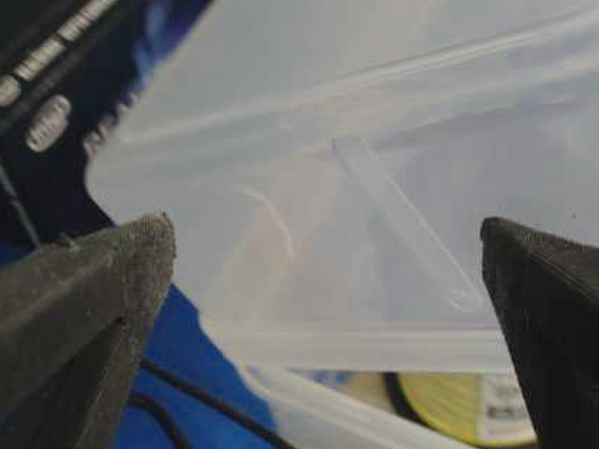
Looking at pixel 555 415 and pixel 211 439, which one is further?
pixel 211 439

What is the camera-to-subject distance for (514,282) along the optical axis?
0.146 meters

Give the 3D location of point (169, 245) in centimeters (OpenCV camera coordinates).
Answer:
(-2.3, 0.4, 16.3)

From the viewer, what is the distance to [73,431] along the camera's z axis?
0.131m

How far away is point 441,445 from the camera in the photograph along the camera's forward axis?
0.849ft

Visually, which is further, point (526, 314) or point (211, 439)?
point (211, 439)

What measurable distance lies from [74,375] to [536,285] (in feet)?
0.231

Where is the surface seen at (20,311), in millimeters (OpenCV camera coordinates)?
(-33, 10, 108)

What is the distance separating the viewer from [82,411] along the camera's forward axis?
134 mm

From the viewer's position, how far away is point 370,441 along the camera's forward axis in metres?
0.267

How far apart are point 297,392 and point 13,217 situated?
15.8cm

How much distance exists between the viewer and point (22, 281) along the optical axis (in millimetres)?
121

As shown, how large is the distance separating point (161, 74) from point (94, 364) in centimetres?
26.1

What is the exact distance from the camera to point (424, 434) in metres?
0.260

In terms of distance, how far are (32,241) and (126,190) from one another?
0.160ft

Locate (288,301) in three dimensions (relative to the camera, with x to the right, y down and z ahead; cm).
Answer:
(-0.4, 2.8, 32.7)

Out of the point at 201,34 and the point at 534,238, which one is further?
the point at 201,34

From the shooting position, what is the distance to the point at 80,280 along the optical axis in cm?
12.2

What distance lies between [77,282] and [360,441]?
16.9cm

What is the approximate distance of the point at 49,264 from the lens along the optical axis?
0.422 ft

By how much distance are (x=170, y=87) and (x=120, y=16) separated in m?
0.038
